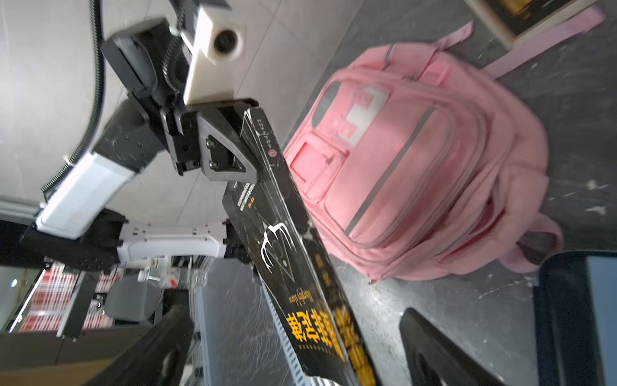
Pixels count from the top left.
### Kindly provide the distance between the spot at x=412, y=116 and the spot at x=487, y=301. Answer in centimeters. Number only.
24

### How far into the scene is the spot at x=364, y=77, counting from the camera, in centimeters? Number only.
44

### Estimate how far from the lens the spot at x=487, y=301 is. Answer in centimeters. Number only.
26

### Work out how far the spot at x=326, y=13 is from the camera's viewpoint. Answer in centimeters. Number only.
65

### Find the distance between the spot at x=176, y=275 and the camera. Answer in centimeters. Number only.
79

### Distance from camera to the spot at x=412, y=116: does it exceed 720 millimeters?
No.

